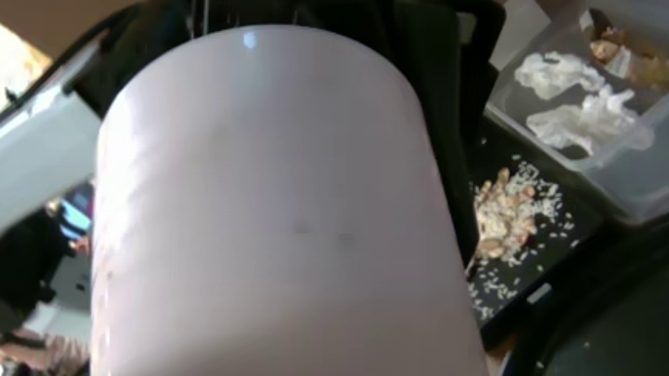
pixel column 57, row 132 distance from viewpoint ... 11.0 inches.
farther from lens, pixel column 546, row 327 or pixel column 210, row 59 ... Pixel column 546, row 327.
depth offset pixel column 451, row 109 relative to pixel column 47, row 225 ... -10.9 inches.
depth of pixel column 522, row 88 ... 24.6 inches.
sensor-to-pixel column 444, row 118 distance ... 4.9 inches.
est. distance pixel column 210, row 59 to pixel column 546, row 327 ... 17.4 inches.
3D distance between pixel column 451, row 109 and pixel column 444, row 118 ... 0.2 inches.
